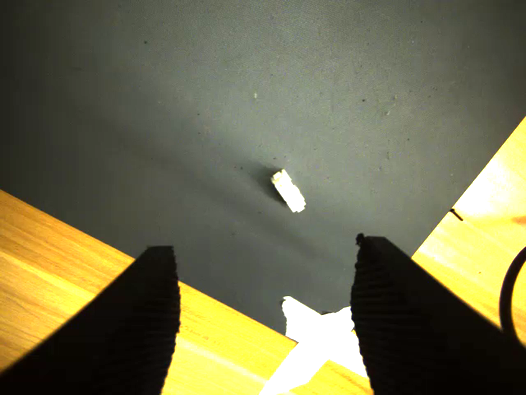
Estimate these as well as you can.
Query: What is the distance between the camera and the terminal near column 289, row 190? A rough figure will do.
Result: 270 mm
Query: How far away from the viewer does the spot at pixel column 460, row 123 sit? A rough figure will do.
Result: 279 mm
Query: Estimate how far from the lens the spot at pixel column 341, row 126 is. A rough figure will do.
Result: 276 mm
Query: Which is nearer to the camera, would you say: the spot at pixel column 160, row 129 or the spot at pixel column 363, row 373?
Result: the spot at pixel column 160, row 129
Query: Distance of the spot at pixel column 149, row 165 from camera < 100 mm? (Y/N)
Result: N
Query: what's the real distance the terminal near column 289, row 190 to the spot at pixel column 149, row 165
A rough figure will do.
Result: 79 mm
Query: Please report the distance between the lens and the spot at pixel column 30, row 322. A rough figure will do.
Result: 303 mm
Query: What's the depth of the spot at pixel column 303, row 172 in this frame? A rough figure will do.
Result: 282 mm
